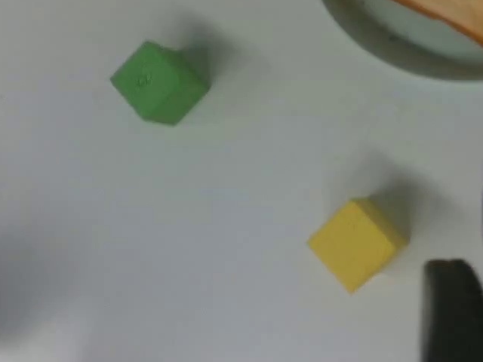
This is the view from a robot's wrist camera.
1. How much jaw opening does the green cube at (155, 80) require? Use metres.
0.047 m
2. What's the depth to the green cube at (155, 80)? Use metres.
0.388 m
